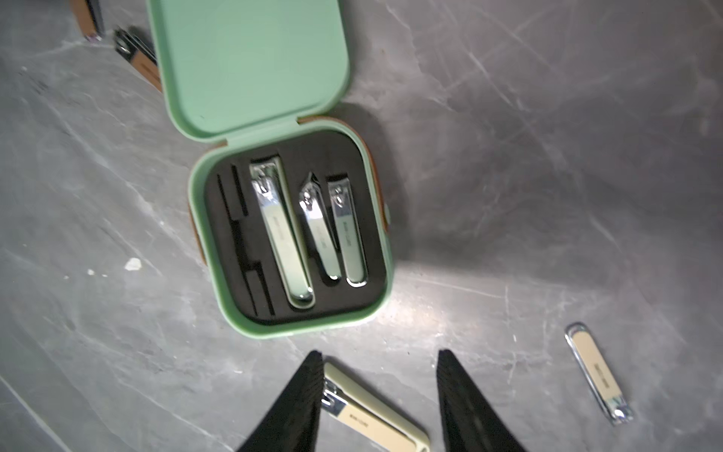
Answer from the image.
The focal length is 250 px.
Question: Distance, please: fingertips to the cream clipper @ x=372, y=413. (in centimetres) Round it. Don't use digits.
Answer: Nine centimetres

